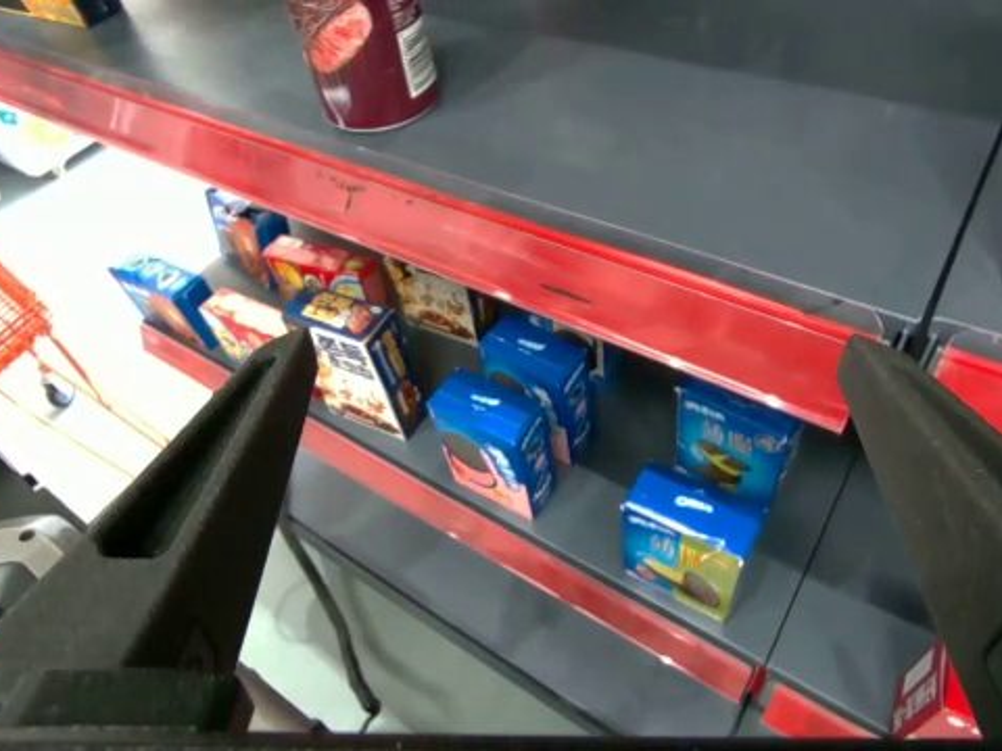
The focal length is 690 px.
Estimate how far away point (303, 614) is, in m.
1.354
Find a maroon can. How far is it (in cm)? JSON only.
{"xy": [362, 34], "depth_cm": 33.0}
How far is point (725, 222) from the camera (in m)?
0.290
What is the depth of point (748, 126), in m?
0.331
